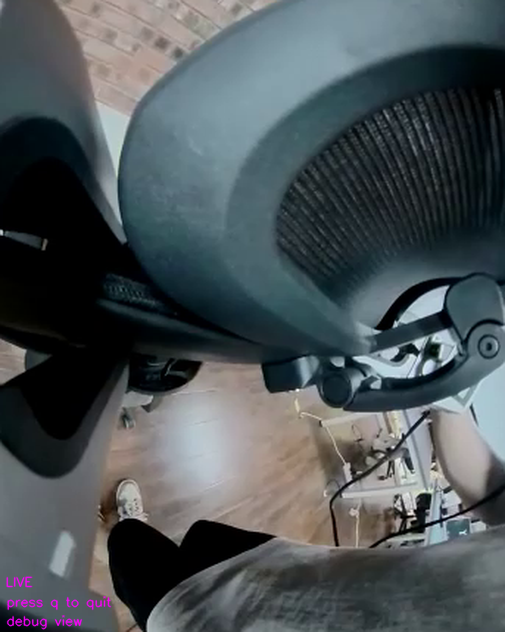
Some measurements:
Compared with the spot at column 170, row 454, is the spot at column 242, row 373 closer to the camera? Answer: No
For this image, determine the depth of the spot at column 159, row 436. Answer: 0.90 metres
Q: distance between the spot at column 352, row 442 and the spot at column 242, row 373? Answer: 1.56 metres
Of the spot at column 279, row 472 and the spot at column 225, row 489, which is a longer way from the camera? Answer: The spot at column 279, row 472
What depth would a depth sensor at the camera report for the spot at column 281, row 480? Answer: 1.25 metres
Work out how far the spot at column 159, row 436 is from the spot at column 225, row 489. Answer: 0.45 metres
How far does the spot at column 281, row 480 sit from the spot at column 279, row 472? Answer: 0.06 metres
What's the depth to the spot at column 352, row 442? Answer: 2.06 metres
